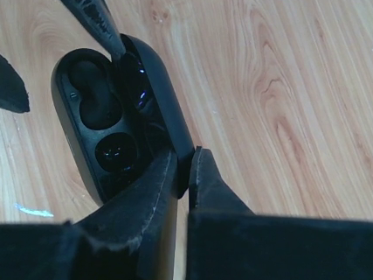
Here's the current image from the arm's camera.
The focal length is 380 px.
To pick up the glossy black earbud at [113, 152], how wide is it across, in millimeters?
around 15 mm
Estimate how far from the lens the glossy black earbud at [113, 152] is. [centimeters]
around 14.0 cm
